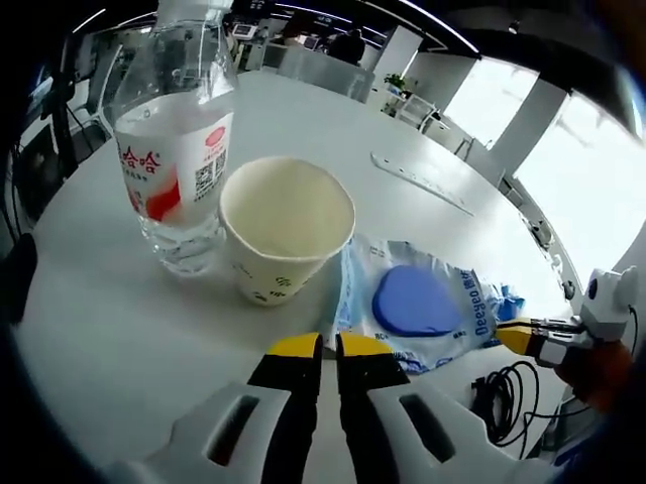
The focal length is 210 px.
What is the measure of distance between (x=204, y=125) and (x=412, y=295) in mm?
197

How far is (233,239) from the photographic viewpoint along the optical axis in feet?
0.262

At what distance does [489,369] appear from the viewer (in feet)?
0.558

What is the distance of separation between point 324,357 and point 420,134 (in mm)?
962

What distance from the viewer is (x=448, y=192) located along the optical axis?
17.53 inches

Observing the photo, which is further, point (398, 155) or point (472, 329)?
point (398, 155)

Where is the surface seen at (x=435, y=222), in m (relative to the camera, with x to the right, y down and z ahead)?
(0.172, -0.029, 0.316)

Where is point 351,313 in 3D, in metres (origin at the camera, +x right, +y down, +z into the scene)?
(0.017, 0.054, 0.152)

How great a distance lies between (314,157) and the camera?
29.4 cm

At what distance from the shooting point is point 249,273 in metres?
0.097

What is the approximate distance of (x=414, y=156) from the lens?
19.73 inches

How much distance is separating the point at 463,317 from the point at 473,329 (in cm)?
2.0

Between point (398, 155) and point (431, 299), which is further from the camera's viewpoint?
point (398, 155)

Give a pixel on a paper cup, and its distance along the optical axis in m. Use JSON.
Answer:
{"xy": [286, 228], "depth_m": 0.147}

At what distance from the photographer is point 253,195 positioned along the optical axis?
0.114 meters

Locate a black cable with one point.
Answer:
[500,387]

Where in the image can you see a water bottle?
[171,152]

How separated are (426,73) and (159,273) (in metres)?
6.268

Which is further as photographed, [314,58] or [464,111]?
[464,111]

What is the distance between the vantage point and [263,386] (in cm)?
6.1
